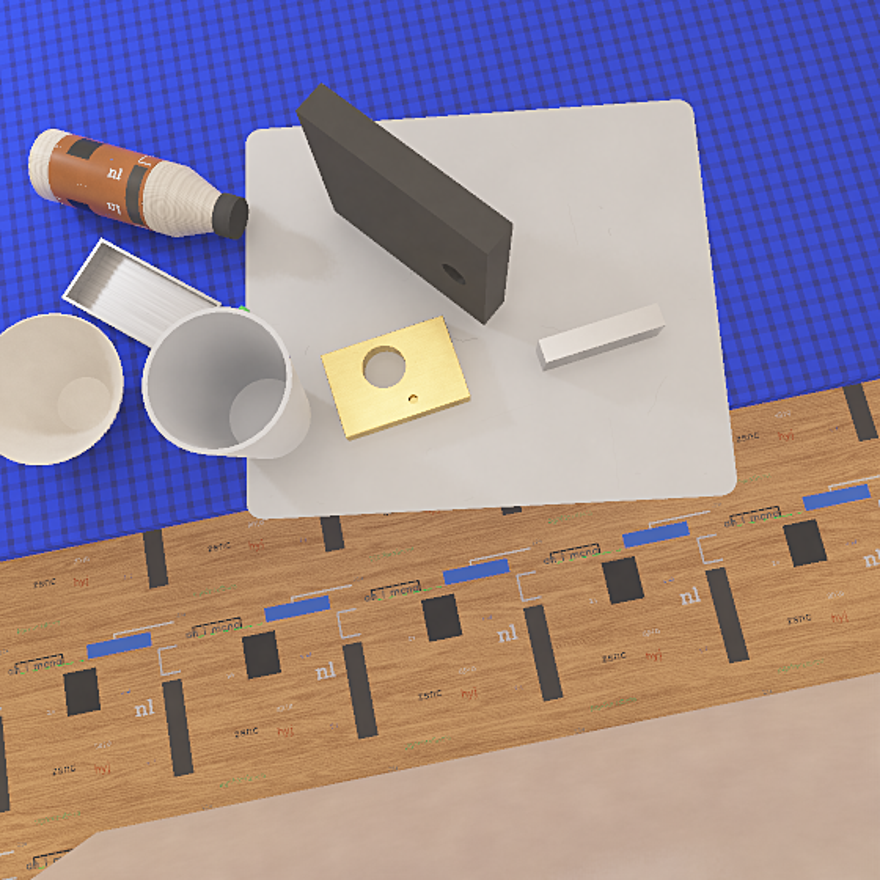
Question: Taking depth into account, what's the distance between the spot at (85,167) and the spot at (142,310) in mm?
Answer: 101 millimetres

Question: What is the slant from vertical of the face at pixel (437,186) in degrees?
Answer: 90 degrees

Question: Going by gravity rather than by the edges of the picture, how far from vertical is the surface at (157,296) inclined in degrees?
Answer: 90 degrees

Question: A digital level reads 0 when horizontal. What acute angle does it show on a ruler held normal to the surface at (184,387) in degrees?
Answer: 7 degrees

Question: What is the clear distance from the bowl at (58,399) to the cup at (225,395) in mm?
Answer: 48 millimetres

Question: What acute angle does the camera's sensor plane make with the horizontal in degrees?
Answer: 10 degrees

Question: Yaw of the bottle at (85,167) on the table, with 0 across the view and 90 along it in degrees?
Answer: 18 degrees

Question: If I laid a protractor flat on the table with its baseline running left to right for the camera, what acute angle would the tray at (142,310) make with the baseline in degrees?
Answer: 29 degrees

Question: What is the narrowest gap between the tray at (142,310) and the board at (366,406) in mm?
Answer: 83 millimetres

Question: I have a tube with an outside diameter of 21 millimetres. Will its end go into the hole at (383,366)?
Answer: Yep

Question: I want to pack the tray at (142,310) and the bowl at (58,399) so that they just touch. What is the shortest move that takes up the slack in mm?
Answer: 23 millimetres

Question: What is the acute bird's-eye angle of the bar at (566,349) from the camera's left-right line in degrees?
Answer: 17 degrees

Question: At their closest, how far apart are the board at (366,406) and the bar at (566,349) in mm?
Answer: 55 millimetres

